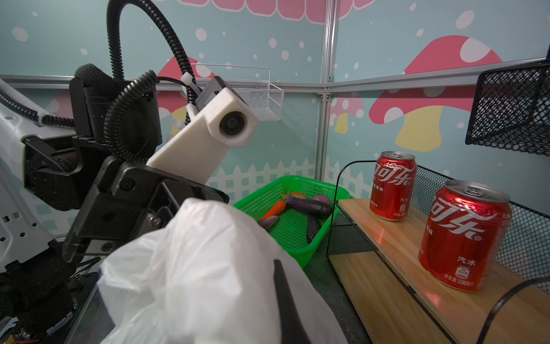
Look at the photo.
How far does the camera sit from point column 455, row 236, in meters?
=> Close to 0.219 m.
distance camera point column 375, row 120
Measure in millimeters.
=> 582 mm.
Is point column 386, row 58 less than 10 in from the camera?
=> Nope
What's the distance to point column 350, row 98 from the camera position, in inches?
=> Depth: 26.2 in.
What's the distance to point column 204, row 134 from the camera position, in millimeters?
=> Roughly 145 mm.
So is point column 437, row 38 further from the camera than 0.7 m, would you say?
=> Nope
